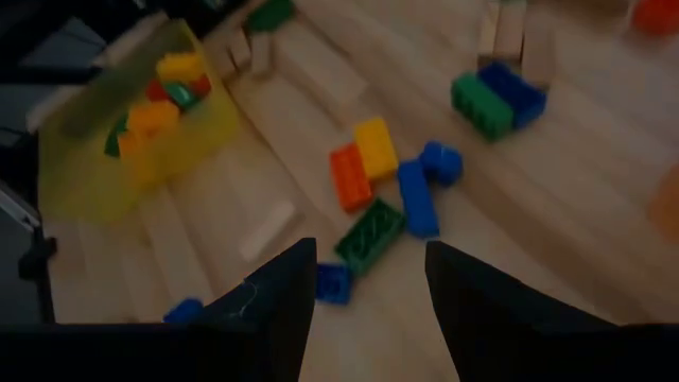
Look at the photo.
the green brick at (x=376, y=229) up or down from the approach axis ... Down
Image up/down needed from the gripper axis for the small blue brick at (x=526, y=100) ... Up
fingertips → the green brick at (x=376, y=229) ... 19.2cm
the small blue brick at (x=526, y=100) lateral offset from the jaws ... Right: 14.9cm
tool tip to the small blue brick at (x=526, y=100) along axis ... 21.2cm
